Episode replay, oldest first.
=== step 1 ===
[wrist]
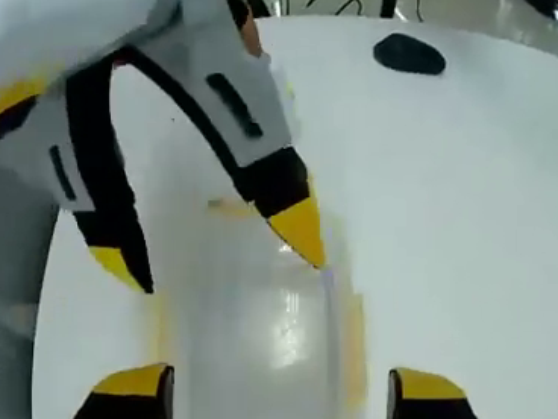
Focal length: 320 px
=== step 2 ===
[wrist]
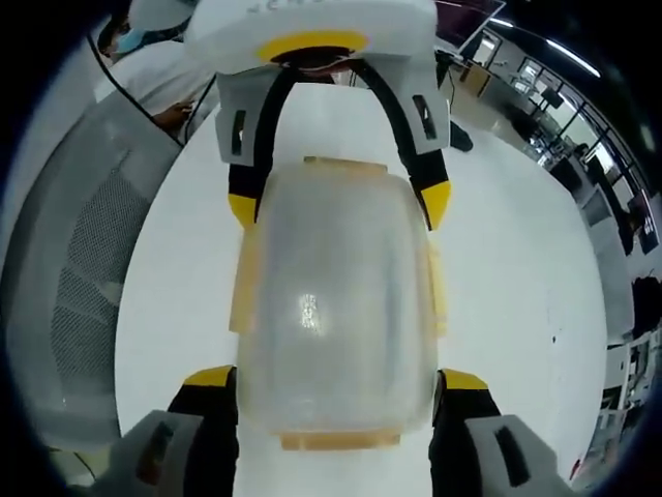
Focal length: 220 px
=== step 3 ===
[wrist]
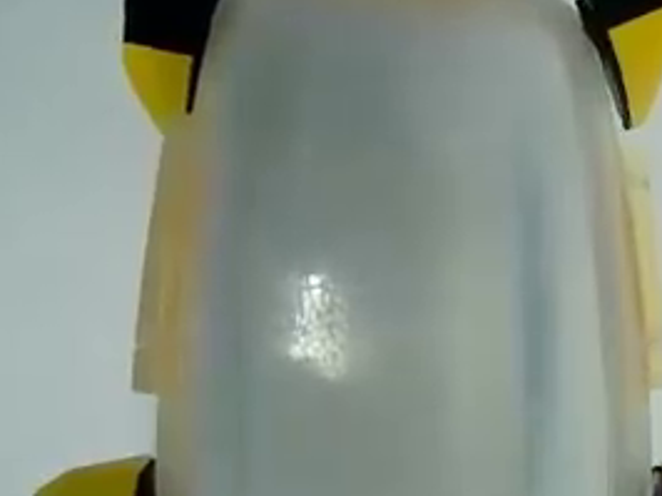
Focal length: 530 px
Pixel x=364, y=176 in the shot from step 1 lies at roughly 29.2 cm from the camera.
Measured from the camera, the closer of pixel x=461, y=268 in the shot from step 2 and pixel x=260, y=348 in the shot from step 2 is pixel x=260, y=348 in the shot from step 2.
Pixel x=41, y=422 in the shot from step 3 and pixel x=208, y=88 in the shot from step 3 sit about 13.1 cm from each other.
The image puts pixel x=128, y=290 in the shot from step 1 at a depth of 24.4 cm.
